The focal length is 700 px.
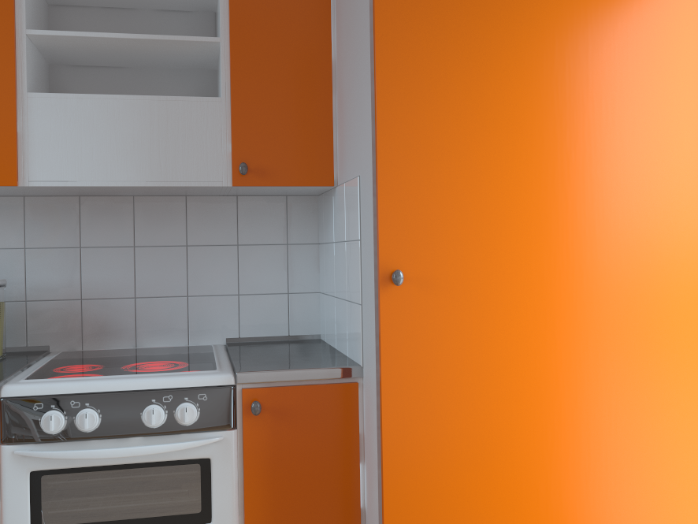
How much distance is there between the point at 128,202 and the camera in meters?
2.52

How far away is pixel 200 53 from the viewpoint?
7.78 feet

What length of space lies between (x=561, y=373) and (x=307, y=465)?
745 mm

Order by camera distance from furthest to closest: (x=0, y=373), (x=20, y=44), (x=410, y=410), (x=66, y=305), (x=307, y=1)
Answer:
1. (x=66, y=305)
2. (x=307, y=1)
3. (x=20, y=44)
4. (x=0, y=373)
5. (x=410, y=410)

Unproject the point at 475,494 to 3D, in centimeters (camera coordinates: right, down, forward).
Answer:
(32, 60, 181)

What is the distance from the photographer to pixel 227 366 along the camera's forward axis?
2.06 metres

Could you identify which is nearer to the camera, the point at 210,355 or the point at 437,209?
the point at 437,209

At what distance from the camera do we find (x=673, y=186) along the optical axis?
1.87 meters

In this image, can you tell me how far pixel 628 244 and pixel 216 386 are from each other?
1175 mm

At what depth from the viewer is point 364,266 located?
1984 millimetres

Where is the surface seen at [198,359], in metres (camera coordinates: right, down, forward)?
(-0.48, 0.31, 2.19)

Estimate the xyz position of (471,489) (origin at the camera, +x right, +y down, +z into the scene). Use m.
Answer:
(0.31, 0.58, 1.81)

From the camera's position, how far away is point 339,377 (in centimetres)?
201

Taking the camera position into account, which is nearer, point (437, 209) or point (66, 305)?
point (437, 209)

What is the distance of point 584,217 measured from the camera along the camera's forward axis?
1837 mm

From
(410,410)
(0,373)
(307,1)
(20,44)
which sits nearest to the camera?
(410,410)

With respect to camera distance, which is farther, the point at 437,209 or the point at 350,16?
the point at 350,16

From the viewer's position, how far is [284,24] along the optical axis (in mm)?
2276

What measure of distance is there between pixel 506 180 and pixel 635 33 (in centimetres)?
52

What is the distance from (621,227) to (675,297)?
24cm

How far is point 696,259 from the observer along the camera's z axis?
1879mm

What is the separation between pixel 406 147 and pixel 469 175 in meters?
0.18

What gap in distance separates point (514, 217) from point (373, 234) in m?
0.37
